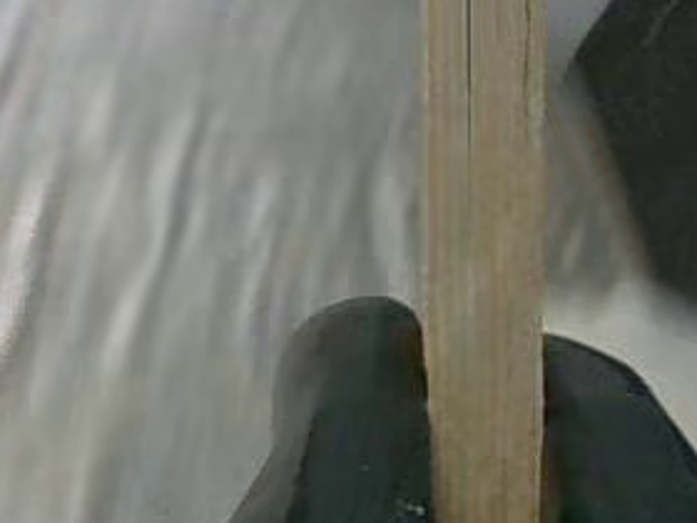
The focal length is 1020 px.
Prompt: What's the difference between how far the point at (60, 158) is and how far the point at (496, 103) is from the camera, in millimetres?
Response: 661 millimeters

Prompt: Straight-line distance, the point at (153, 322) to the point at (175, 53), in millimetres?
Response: 357 millimeters

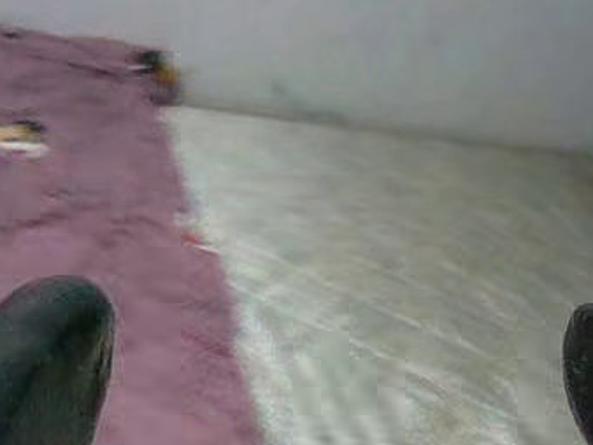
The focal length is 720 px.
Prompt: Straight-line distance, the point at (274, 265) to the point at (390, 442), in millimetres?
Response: 327 millimeters

